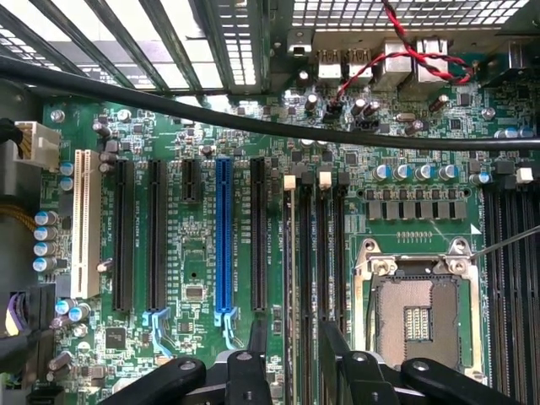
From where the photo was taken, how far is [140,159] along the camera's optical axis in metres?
0.206

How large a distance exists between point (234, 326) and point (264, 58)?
0.151 m

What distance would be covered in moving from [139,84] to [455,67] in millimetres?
193

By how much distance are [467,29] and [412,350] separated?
0.599ft

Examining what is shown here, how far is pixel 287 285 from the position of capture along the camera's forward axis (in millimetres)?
201

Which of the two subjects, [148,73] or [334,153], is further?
[334,153]

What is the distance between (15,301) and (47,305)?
0.022 metres

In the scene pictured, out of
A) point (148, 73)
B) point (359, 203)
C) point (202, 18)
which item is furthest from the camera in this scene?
point (359, 203)

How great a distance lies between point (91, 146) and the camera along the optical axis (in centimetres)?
20.6

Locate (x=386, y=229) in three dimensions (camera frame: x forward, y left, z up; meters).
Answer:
(0.203, -0.071, -0.014)

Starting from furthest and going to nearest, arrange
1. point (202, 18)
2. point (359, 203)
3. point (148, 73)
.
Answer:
point (359, 203)
point (148, 73)
point (202, 18)

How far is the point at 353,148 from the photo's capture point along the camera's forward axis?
0.207m

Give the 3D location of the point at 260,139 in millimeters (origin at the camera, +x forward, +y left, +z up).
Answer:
(207, 6, 42)

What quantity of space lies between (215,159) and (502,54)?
0.583 feet

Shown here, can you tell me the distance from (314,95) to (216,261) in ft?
0.376

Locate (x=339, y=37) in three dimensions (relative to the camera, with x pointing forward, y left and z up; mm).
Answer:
(179, -38, 92)

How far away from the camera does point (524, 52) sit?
185 mm

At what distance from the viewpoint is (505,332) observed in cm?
19.9

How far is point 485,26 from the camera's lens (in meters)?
0.172

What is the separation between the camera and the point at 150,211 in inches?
7.97

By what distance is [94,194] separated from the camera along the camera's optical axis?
0.195m

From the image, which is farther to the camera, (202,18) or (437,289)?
(437,289)

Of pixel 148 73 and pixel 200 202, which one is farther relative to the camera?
pixel 200 202
